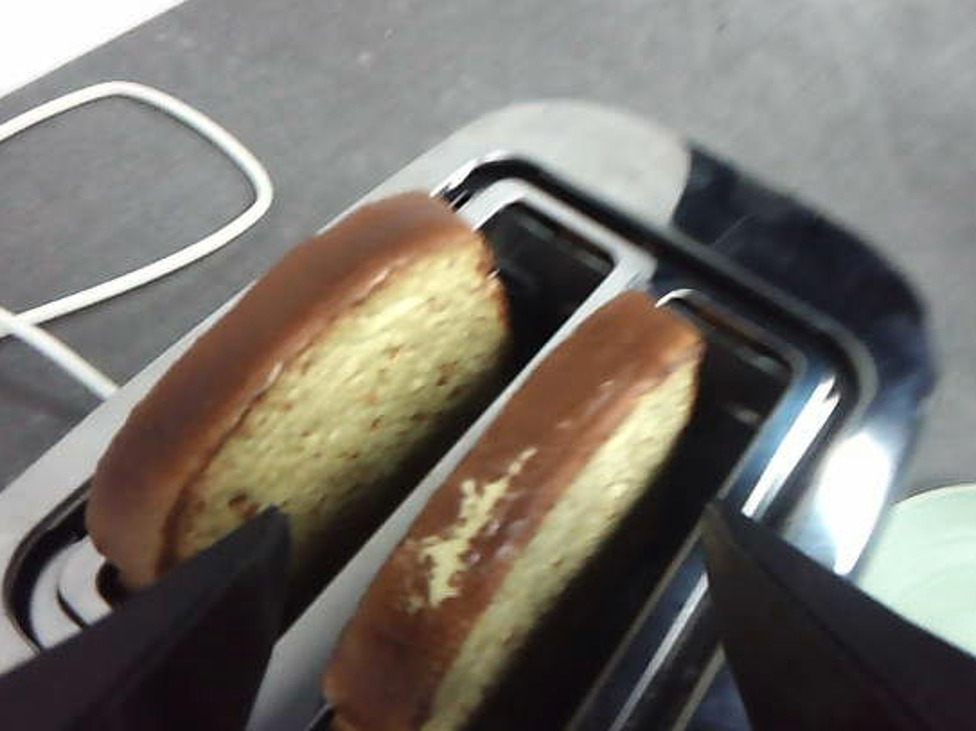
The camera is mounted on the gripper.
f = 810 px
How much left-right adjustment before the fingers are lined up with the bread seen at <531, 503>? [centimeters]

0.4 cm right.

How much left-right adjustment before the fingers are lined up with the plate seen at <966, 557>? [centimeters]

20.6 cm right.

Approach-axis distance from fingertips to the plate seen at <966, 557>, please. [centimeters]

20.1 cm.

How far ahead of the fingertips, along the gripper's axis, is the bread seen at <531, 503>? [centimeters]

1.0 cm.

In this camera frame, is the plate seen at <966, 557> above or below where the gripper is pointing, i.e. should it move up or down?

Down.

